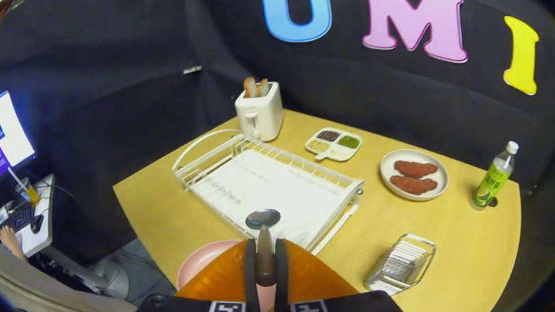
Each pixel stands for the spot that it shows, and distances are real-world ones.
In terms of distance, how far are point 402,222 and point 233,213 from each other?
0.381 metres

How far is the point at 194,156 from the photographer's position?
72.5 centimetres

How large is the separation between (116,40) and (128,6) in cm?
20.4

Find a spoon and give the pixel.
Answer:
(264, 238)

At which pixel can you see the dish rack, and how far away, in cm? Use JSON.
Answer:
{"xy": [269, 184], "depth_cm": 56.1}

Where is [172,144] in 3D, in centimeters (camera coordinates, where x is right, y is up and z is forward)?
(-56.0, 6.8, 110.5)

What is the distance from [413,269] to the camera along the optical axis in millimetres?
299

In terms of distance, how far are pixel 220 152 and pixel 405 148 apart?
0.590 metres

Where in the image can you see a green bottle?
[494, 175]

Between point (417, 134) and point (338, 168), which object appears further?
point (417, 134)

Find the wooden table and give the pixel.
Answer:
(441, 280)

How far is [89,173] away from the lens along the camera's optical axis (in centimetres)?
78.7

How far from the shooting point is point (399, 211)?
1.477 feet

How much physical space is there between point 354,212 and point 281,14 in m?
0.825

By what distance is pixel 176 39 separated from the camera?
34.89 inches

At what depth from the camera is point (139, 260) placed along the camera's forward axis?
3.276 ft

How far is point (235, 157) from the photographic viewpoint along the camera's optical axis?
0.676 m

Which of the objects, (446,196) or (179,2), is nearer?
(446,196)

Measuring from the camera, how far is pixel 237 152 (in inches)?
27.05

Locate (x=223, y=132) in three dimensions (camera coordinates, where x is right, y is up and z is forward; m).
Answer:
(-0.208, 0.105, 0.847)

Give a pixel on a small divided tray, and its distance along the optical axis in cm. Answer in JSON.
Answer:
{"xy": [334, 144], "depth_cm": 67.1}

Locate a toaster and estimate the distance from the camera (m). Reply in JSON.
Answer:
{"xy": [258, 110], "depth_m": 0.668}

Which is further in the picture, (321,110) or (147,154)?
(147,154)
